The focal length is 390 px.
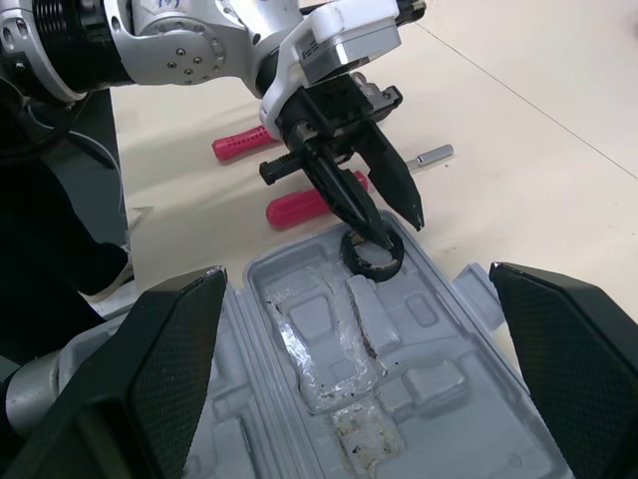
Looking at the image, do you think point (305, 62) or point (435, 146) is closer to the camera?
point (305, 62)

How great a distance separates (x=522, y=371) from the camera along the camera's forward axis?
0.291 ft

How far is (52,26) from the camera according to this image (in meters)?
0.234

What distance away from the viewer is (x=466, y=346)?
23.4cm

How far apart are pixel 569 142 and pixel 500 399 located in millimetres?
258

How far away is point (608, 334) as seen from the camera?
0.207ft

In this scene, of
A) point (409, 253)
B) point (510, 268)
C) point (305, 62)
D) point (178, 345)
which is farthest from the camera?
point (409, 253)

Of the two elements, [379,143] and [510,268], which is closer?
[510,268]

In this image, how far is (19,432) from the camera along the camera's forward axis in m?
0.292

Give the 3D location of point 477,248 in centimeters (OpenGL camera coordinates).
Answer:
(11.6, -0.7, -28.8)

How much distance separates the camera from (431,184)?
337 mm

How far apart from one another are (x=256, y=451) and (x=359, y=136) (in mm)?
199

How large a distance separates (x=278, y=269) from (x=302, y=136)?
0.340 ft

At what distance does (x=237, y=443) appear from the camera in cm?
21.3

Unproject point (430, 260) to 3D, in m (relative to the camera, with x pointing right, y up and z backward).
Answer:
(0.075, -0.015, -0.268)

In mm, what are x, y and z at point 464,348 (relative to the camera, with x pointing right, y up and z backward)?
(86, -65, -233)

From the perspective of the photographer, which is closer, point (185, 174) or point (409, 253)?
point (409, 253)

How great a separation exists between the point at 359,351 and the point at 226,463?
97mm

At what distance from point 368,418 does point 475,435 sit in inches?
2.24

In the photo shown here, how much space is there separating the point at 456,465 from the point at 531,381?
0.144 m

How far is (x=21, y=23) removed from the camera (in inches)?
9.00

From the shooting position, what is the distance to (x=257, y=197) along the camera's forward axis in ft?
1.164

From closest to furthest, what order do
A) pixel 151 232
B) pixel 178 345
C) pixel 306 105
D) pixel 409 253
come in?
pixel 178 345
pixel 306 105
pixel 409 253
pixel 151 232
